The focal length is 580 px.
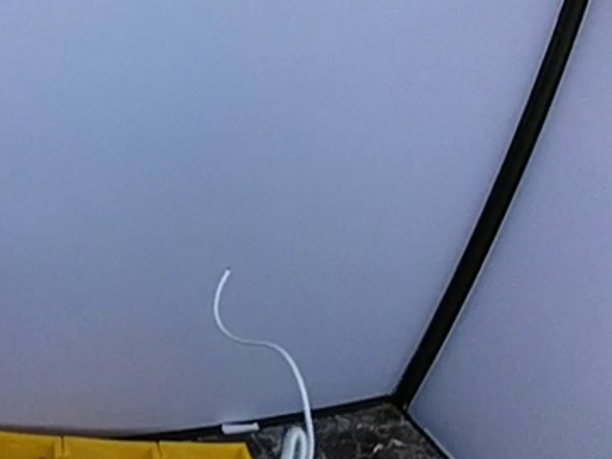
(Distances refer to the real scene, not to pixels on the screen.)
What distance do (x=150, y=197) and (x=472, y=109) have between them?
50.6cm

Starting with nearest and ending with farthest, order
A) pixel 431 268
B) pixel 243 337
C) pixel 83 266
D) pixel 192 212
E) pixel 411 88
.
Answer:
pixel 83 266 < pixel 192 212 < pixel 411 88 < pixel 243 337 < pixel 431 268

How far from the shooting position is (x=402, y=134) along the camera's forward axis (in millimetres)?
803

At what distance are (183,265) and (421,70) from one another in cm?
40.8

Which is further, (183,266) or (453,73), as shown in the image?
(453,73)

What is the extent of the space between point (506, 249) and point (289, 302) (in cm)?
40.8

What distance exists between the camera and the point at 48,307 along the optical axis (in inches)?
24.70

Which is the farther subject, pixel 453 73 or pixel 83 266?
pixel 453 73

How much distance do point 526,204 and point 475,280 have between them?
171 millimetres

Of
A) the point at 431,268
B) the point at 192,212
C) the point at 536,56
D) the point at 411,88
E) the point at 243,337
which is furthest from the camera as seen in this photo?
the point at 431,268

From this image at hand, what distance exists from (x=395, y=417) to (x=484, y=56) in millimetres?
644

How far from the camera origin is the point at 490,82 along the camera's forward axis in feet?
2.799

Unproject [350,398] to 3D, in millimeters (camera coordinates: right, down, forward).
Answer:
(84, 314, 1050)

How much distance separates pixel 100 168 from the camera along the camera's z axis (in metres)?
0.588

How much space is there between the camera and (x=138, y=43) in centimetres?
54.5

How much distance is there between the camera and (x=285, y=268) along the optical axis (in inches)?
31.54

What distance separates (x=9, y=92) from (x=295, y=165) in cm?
35.8

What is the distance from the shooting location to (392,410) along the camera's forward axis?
3.418ft

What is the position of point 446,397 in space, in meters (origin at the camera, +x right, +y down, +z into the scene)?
(0.271, 0.320, 1.063)

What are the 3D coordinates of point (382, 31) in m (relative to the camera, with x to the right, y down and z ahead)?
(0.098, -0.248, 0.700)

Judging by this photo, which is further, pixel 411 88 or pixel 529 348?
pixel 529 348

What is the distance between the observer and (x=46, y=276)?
61.0 cm

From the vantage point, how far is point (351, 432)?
950 mm
